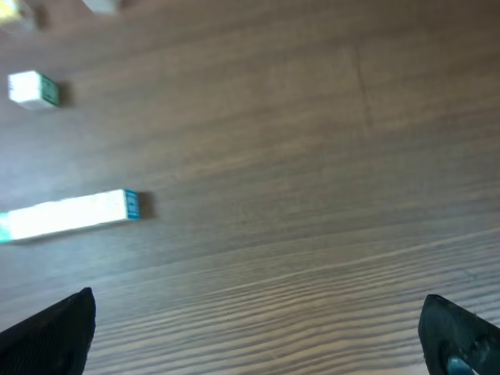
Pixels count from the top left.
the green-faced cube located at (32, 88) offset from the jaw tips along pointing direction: 29 cm
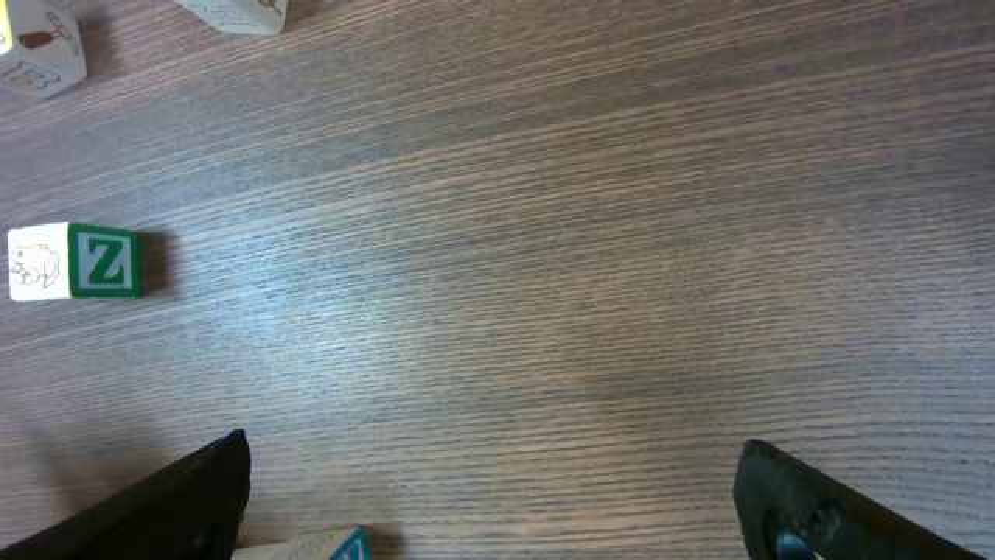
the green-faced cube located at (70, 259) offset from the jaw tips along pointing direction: 11 cm
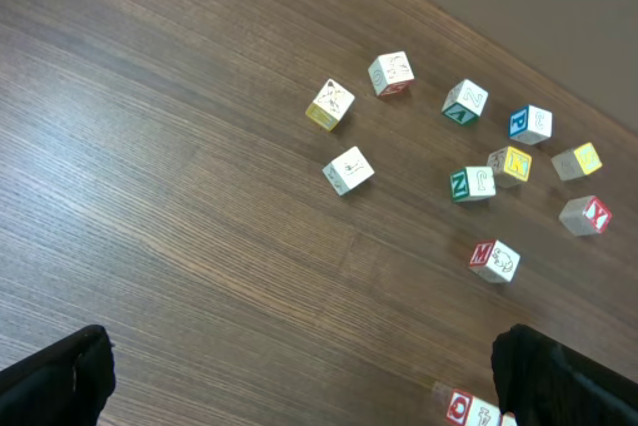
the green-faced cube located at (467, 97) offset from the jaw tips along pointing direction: 34 cm
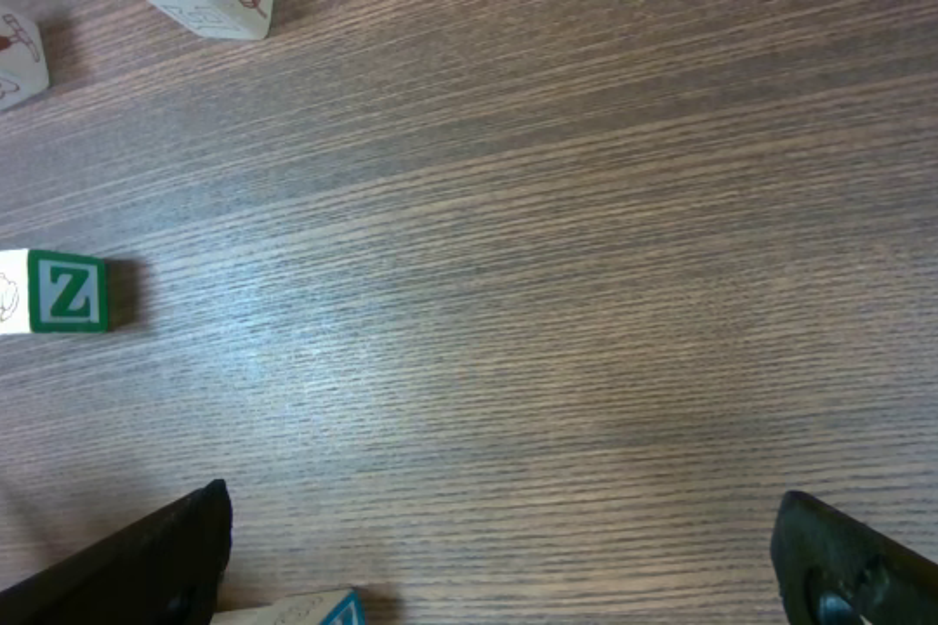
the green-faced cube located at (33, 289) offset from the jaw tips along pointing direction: 11 cm
